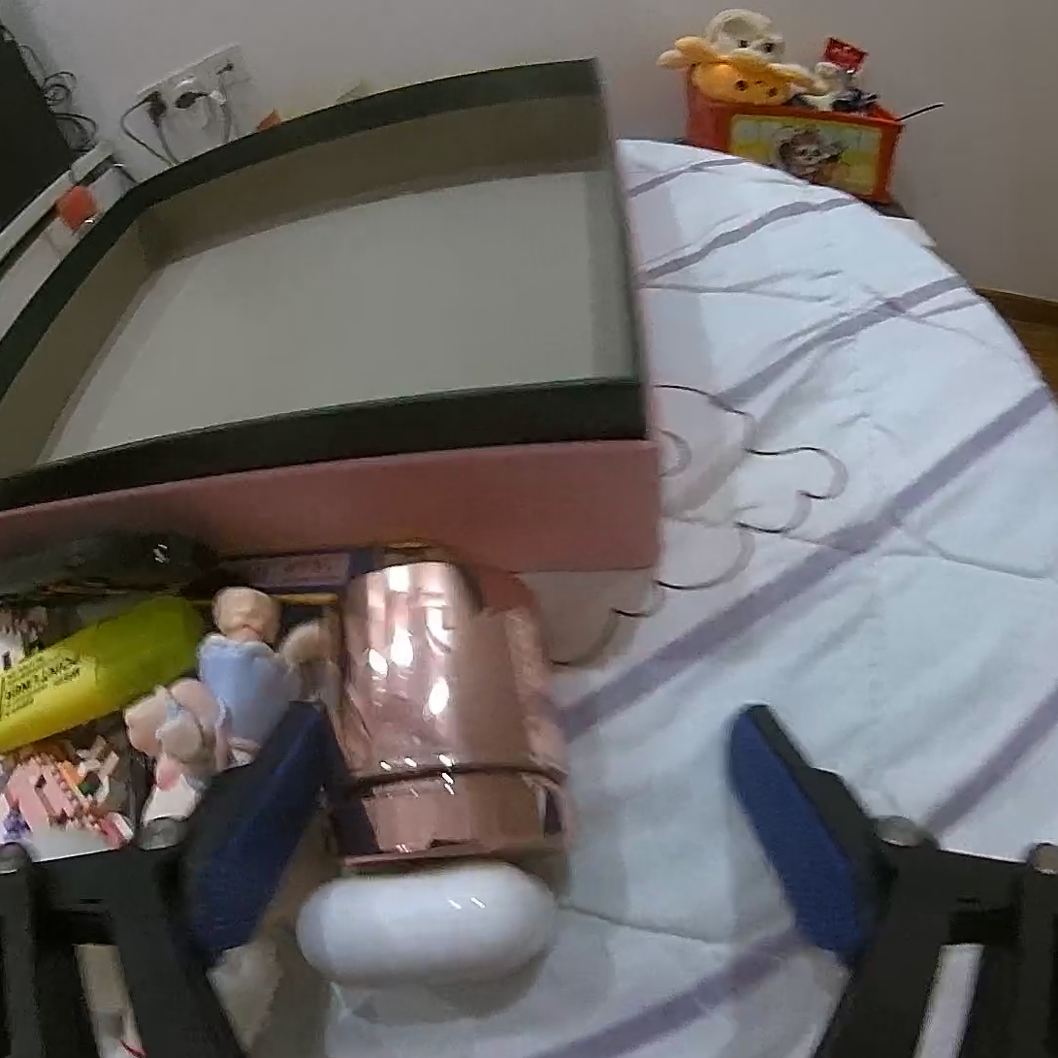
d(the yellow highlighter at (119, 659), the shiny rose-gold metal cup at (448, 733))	10 cm
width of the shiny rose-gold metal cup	4 cm
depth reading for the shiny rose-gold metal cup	9 cm
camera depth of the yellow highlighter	13 cm
